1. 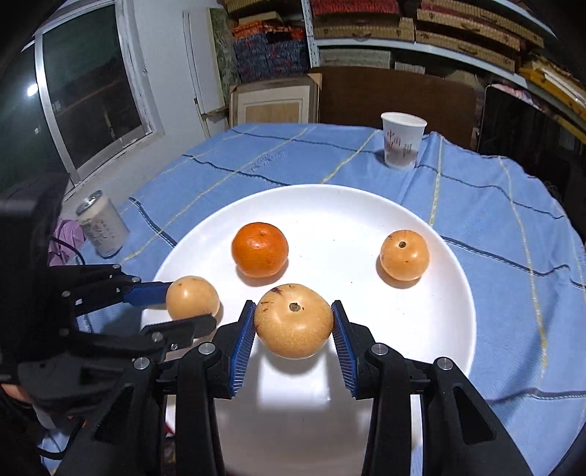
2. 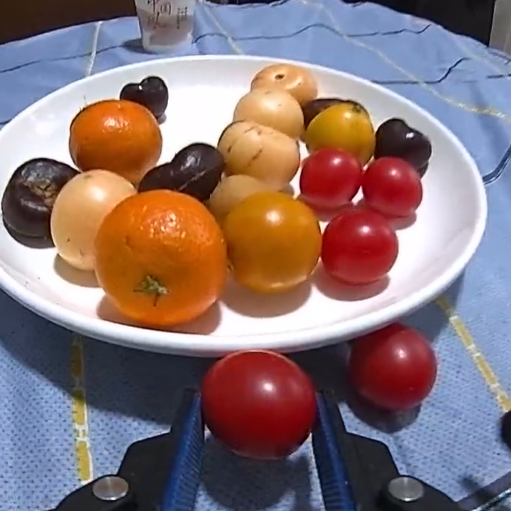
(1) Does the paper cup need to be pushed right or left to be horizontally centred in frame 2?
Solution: Right
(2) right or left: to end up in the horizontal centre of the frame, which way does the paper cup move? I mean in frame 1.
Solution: Left
